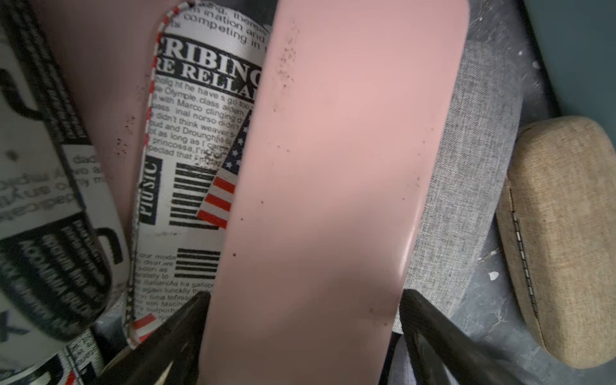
Q: How far must the arm move sideways so the gripper is aligned with the tan fabric case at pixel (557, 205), in cm?
A: 13.8 centimeters right
Q: How much higher or lower than the tool line is the tan fabric case, as seen by the wrist camera, in cm?
A: 2.4 centimeters up
Q: How far to go forward till I'm level with the tan fabric case, in cm?
A: ~3.9 centimeters
